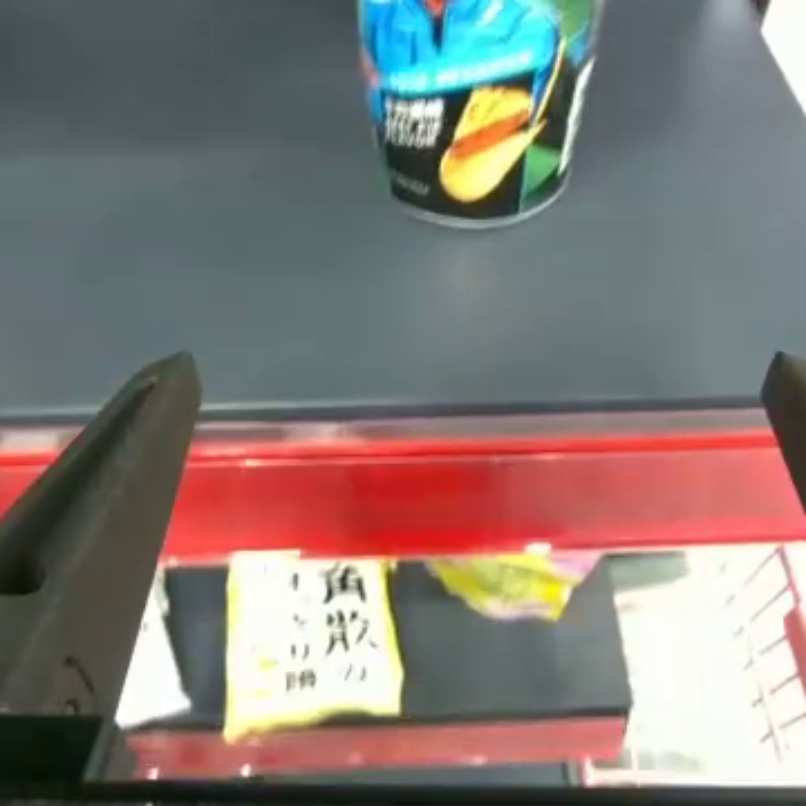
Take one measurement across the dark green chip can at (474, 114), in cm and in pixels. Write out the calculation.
Physical size ≈ 6.4 cm
Endpoints: (372, 114), (578, 114)
Size in pixels = 578 − 372 = 206 px
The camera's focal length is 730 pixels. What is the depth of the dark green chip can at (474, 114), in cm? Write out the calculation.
Distance from the camera = focal length × physical size ÷ size in pixels = 730 × 6.4 ÷ 206 = 22.7 cm
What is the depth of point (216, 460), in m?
0.211
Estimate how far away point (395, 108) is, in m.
0.219
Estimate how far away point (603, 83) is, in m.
0.295
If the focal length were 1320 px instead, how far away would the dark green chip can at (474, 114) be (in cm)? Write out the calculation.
Distance from the camera = focal length × physical size ÷ size in pixels = 1320 × 6.4 ÷ 206 = 41.0 cm
